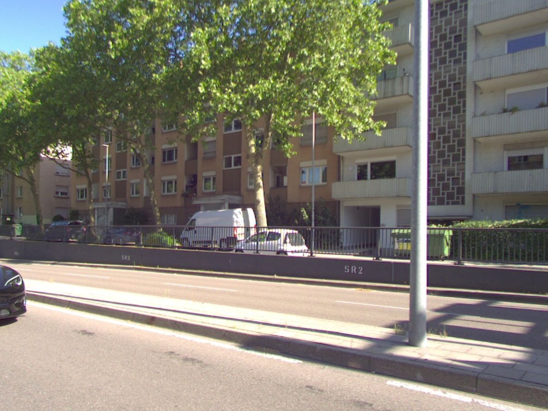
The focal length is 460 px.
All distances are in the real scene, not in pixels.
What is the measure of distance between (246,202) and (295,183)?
4601 millimetres

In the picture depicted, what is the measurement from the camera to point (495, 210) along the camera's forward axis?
24978 mm

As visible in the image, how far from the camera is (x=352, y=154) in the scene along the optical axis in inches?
1133

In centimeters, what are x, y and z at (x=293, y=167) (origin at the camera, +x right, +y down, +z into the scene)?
(124, -256, 3248)

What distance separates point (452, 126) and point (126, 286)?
21.4 meters

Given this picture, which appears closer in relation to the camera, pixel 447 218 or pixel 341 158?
pixel 447 218

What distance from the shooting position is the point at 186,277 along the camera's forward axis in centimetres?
1853

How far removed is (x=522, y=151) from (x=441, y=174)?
3.88 metres

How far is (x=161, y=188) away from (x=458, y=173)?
82.0ft

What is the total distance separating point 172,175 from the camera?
40118 mm

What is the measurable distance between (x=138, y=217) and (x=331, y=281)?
2909 cm

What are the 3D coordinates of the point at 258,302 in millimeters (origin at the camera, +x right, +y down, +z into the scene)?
(-353, 2095, 10264)

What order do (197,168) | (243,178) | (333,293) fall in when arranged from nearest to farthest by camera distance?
(333,293), (243,178), (197,168)

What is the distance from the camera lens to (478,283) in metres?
12.7

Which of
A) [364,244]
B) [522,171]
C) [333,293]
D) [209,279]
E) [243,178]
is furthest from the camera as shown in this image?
[243,178]

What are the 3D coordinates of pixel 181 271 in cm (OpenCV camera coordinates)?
(-392, 273, 1928)

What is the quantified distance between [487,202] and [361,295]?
15.5m

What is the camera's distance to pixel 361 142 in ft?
91.9

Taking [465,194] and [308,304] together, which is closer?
[308,304]

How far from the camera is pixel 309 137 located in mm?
31941

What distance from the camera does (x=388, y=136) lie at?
27.0 m

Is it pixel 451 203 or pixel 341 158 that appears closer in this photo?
pixel 451 203

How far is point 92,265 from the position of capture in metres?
23.4
